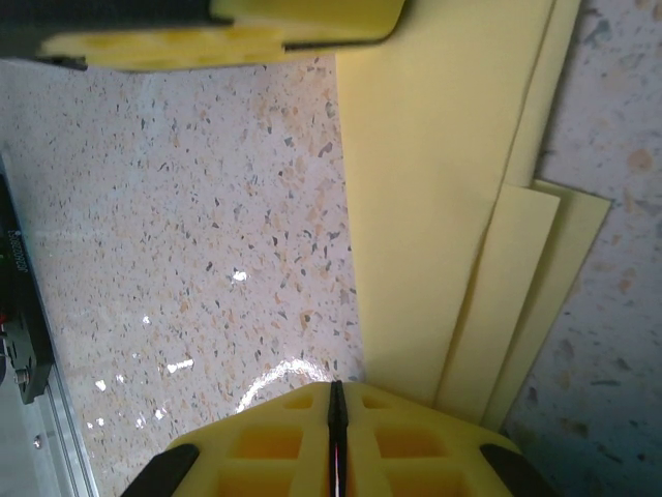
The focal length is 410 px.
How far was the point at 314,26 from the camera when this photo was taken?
0.065 m

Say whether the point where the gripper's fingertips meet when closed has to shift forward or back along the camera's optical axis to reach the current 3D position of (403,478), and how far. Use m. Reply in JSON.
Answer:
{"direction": "back", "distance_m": 0.036}

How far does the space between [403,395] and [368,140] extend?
0.180ft

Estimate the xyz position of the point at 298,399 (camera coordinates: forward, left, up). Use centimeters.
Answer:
(8.0, 0.7, -2.9)

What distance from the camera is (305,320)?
0.347 feet

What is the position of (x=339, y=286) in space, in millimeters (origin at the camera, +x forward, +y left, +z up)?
(97, -2, -8)

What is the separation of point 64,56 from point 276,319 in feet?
0.248

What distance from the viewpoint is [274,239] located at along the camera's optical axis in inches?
4.42

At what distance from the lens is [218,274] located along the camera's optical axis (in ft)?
0.433

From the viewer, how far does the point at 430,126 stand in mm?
77

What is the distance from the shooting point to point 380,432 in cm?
6.9

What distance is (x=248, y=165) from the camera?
11.8 centimetres

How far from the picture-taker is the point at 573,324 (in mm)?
64

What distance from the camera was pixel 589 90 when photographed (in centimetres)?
6.1

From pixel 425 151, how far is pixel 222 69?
0.079 meters

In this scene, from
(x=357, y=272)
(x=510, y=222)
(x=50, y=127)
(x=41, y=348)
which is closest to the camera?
(x=510, y=222)

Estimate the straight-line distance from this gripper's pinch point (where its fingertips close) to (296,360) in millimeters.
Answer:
20

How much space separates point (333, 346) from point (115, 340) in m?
0.147

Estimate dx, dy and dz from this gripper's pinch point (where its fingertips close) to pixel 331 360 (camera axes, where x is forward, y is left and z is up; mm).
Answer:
(7, 2, 8)

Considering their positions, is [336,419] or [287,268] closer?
[336,419]

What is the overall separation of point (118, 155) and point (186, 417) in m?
0.118

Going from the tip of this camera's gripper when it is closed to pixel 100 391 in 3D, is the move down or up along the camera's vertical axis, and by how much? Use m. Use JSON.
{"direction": "down", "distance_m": 0.041}

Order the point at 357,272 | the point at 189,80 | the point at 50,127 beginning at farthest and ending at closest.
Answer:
the point at 50,127 → the point at 189,80 → the point at 357,272

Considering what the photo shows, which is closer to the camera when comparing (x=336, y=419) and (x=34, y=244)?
(x=336, y=419)

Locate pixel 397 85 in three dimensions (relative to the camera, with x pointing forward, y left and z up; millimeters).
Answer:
(81, -13, 33)

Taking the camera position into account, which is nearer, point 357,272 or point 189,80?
point 357,272

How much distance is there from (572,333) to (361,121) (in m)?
0.058
